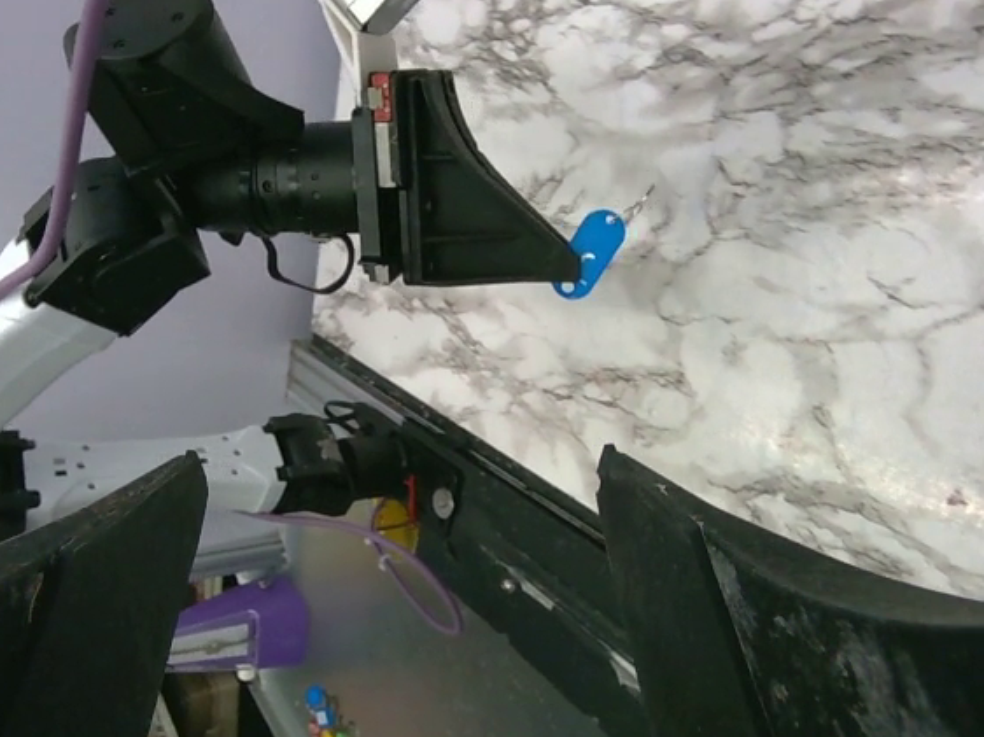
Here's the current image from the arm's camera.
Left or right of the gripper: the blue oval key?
right

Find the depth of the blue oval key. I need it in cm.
33.4

